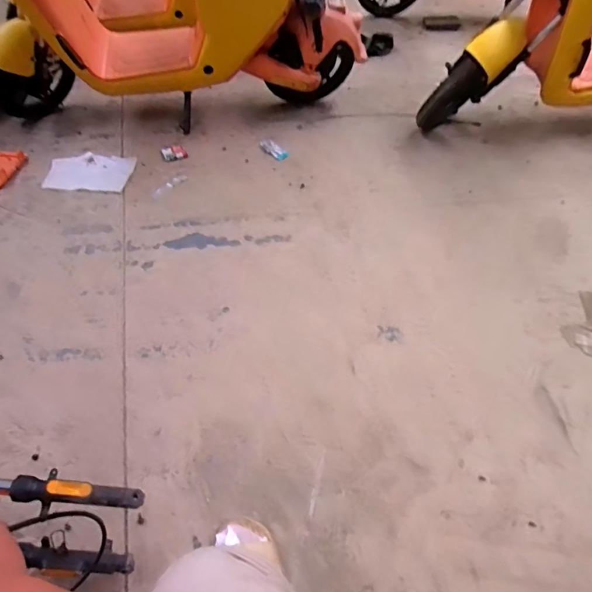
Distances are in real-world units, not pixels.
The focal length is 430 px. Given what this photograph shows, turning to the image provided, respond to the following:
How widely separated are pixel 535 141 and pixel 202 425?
1790mm

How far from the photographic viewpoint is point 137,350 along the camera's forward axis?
106.3cm

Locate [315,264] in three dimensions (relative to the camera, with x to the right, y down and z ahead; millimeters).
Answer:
(46, -92, 1349)

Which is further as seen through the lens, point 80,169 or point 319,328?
point 80,169

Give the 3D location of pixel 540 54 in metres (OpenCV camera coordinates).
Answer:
(0.943, -0.953, 1.956)

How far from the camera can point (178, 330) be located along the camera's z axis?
44.57 inches

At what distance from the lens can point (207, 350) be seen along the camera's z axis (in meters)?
1.09

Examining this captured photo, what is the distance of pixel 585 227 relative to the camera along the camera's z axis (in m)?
1.61

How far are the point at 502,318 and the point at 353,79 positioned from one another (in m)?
1.61

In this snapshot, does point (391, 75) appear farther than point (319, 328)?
Yes

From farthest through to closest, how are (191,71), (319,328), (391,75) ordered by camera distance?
1. (391,75)
2. (191,71)
3. (319,328)

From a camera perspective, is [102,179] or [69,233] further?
[102,179]

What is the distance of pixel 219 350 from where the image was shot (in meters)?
1.11

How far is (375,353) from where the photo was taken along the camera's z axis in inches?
45.66

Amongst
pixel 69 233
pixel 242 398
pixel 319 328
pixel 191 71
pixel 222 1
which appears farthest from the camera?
pixel 191 71

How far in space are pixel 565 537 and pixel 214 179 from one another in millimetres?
1409

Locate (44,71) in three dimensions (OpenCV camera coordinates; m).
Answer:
(-1.026, -0.906, 1.669)

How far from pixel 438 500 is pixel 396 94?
1.94 metres

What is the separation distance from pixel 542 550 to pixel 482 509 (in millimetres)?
114

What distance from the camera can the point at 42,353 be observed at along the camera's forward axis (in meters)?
1.01

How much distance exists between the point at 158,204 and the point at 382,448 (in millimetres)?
1061

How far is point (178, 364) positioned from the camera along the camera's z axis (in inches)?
41.65

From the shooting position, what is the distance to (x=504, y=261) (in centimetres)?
142.7
